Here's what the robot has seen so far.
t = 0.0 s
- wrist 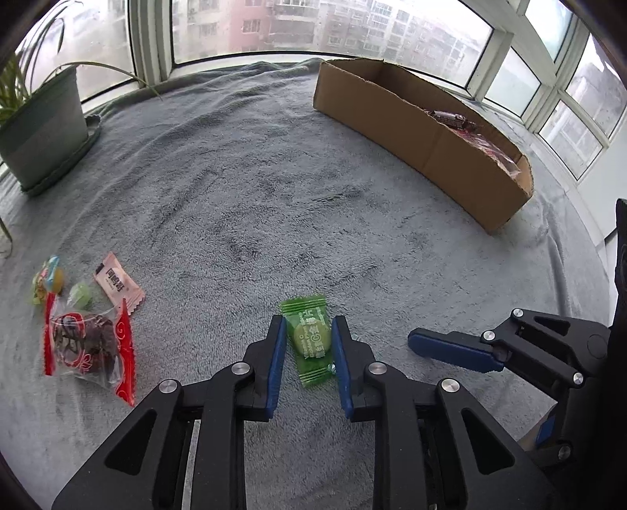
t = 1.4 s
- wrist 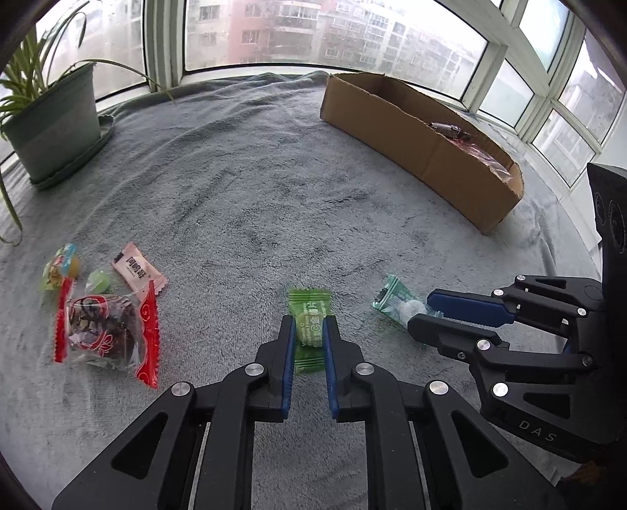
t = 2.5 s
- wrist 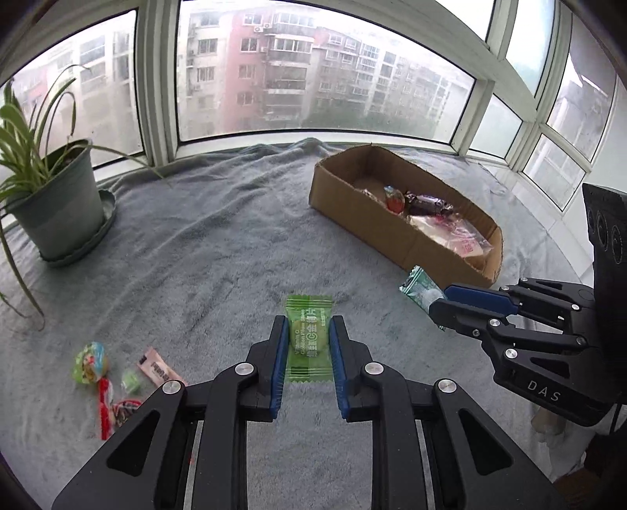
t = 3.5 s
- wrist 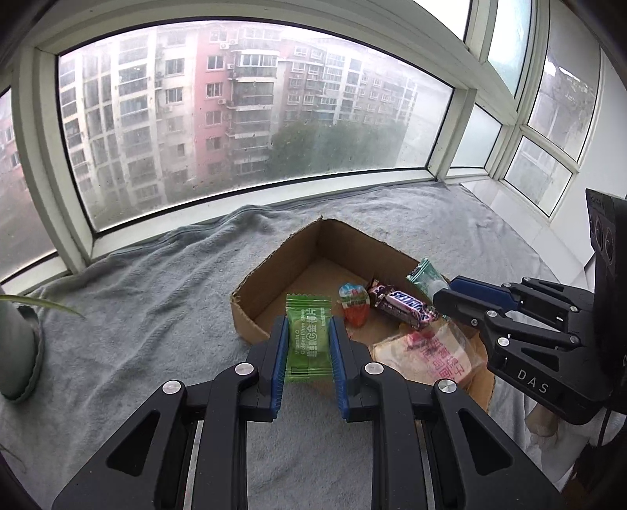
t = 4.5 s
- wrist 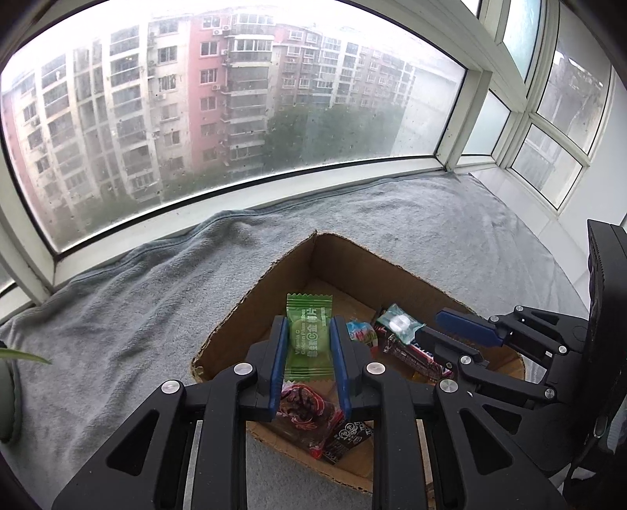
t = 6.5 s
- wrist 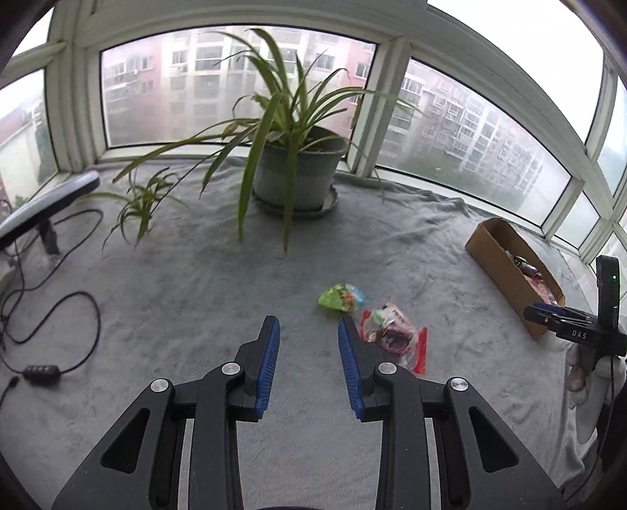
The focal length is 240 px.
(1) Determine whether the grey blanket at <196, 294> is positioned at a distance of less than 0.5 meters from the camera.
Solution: Yes
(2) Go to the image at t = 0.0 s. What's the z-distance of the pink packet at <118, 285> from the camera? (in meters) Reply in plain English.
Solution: The camera is 0.114 meters from the pink packet at <118, 285>.
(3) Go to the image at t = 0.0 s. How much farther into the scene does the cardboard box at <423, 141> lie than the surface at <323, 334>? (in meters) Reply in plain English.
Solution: That's about 0.061 meters.
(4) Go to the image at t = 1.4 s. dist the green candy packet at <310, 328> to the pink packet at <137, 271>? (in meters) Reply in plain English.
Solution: 0.113 meters
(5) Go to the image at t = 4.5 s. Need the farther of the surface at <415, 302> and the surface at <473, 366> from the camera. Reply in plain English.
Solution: The surface at <415, 302>, it's more distant.
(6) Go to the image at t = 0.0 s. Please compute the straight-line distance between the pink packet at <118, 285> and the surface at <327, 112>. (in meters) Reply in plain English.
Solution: Close to 0.258 meters.
